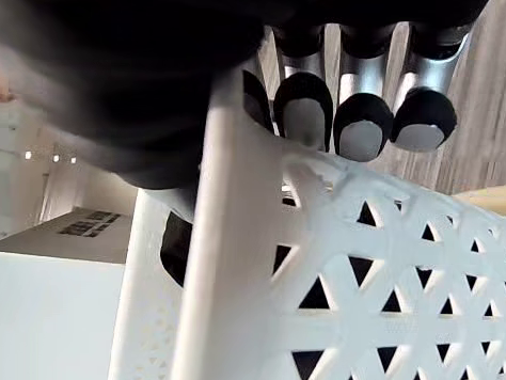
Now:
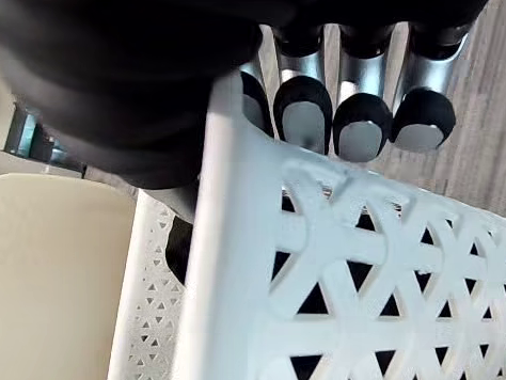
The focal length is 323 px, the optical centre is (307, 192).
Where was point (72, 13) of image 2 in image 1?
on the gripper
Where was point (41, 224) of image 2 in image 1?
hidden
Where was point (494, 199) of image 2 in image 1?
out of view
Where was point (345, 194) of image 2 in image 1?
moved
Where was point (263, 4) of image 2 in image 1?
on the gripper
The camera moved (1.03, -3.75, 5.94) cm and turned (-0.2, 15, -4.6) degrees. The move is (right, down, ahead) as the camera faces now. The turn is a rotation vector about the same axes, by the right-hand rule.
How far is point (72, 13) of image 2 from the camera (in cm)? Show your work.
In image 1: it moves with the camera, so can't triangulate
Depth by eye ≈ 4.1 cm
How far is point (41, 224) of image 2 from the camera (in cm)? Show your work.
In image 1: hidden, so can't triangulate
Depth by eye ≈ 35.3 cm
